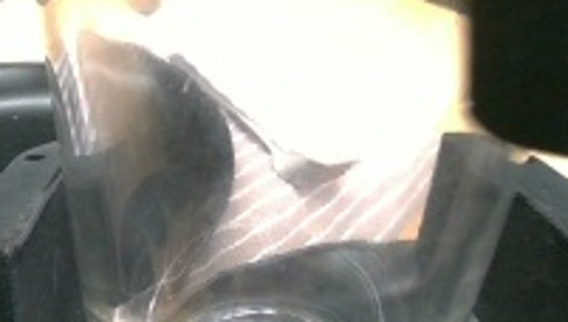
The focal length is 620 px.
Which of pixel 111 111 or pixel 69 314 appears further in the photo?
pixel 69 314

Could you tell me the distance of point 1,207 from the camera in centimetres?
7.5

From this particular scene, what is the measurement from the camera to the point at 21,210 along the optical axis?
0.075 meters

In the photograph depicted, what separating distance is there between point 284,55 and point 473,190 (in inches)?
1.09

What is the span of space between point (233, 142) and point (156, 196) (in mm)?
11

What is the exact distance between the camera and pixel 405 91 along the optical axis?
0.062 meters

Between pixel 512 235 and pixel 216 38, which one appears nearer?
pixel 216 38

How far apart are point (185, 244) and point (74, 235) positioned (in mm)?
22

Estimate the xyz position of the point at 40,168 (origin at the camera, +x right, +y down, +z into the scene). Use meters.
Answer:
(-0.035, 0.001, 0.086)

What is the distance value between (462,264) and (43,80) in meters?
0.318

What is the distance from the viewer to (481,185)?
72 mm

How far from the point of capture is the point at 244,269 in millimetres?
71

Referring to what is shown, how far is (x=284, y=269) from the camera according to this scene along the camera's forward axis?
0.071 metres

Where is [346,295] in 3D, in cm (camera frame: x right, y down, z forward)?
(0.7, 1.6, 7.3)

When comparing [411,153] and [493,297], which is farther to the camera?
[493,297]

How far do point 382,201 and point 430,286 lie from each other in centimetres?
1.5

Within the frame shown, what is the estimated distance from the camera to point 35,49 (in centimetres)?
42.2

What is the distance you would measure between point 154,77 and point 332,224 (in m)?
0.025

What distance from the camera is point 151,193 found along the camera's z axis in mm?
66

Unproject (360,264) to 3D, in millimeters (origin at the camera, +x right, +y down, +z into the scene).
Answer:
(8, 12, 71)

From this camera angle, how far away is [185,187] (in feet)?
0.215
